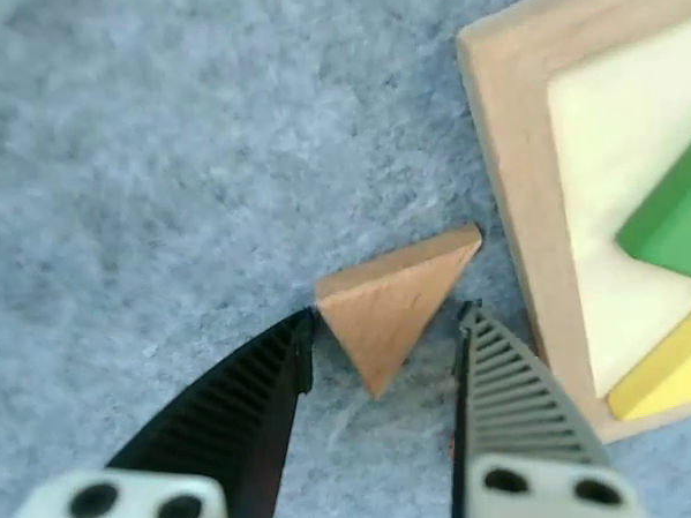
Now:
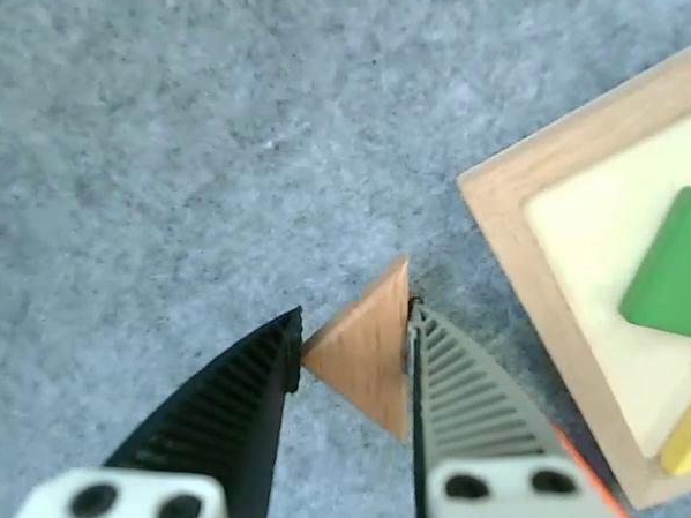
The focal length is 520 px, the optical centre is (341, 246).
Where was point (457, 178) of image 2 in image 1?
[458, 33]
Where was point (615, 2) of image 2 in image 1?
out of view
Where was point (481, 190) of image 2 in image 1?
[495, 56]
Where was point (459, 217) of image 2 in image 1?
[448, 96]
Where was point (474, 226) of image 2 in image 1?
[466, 113]
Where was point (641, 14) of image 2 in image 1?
out of view
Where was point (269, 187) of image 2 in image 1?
[160, 13]
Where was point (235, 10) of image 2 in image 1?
out of view
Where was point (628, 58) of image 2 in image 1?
out of view
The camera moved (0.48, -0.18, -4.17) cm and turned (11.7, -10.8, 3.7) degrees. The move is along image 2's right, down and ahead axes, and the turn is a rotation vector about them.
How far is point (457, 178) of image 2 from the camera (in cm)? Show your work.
In image 1: (458, 33)
Lens distortion: small
With the camera's turn undone = (458, 33) rotated by (-11.7, 10.8, -3.7) degrees = (545, 130)
Disparity in x = 545 − 457 = 88 px
Pixels from centre = 545 − 341 = 204 px
Depth = (focal length × move right − pixels from centre × move ahead) ÷ disparity = (520 × 0.48 − 204 × (-4.17)) ÷ 88 = (249.6 − (-850.68)) ÷ 88 = 1100.28 ÷ 88 = 12.5 cm
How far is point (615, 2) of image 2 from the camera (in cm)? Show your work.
In image 1: out of view, so can't triangulate
Estimated depth ≈ 11.0 cm
